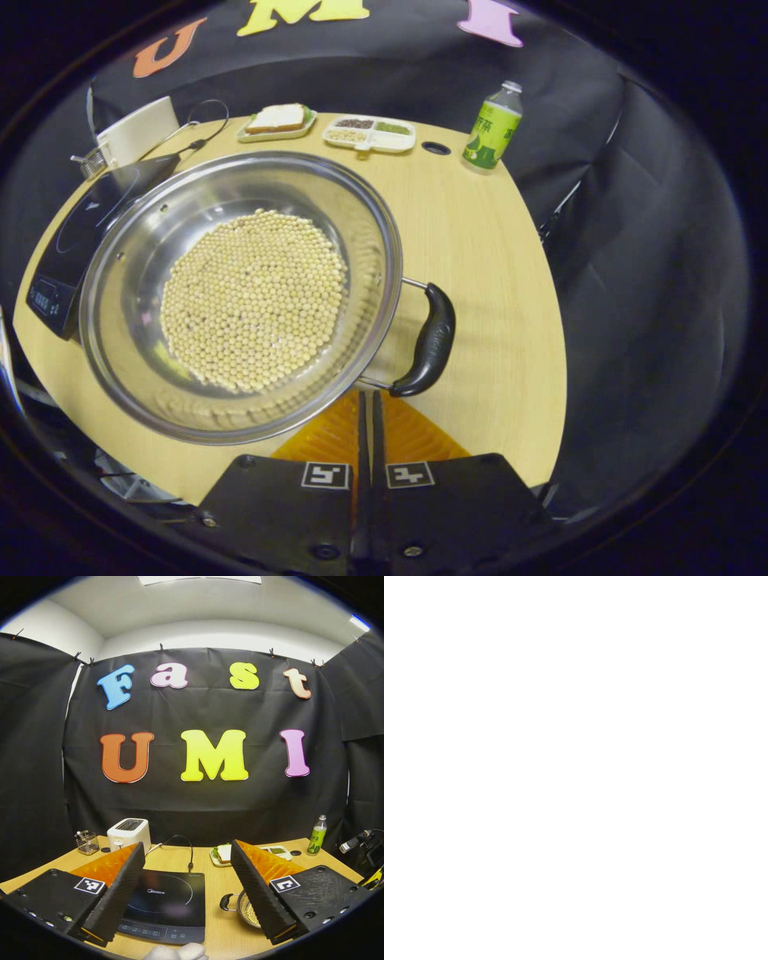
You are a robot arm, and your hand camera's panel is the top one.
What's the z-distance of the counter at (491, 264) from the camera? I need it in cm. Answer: 27.1 centimetres.
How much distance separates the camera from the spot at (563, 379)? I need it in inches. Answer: Looks like 8.1 inches.
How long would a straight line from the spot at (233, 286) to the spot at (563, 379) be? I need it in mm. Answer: Best guess: 336 millimetres.
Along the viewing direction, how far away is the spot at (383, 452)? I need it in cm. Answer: Roughly 7.8 centimetres.
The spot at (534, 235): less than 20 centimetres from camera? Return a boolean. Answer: False
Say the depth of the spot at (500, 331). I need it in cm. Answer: Maybe 22.7 centimetres.
